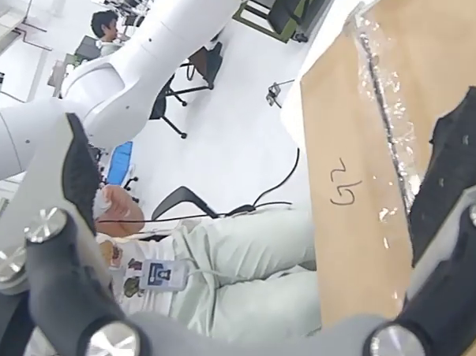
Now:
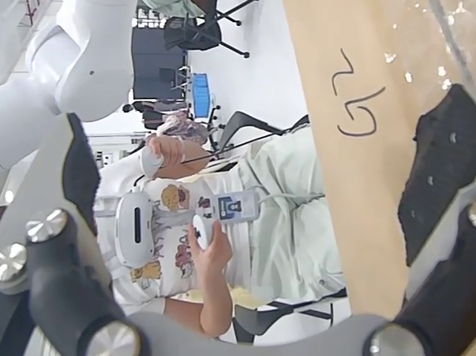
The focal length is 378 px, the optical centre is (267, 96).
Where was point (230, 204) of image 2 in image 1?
[161, 271]
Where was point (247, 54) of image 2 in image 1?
[184, 135]
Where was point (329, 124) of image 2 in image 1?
[325, 197]
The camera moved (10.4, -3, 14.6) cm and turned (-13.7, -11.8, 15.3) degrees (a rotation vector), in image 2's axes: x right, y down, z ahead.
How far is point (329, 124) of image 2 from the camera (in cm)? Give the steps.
Match in image 1: (325, 197)
Lens distortion: small
Corrected for the turn = (325, 197) rotated by (13.7, 11.8, -15.3) degrees = (419, 78)
Parallax in x = 419 − 329 = 90 px
Pixels from centre = 419 − 267 = 152 px
Depth = (focal length × move right − pixels from centre × move ahead) / parallax = (378 × 10.4 − 152 × 14.6) / 90 = (3931.2 − 2219.2) / 90 = 1712 / 90 = 19.0 cm
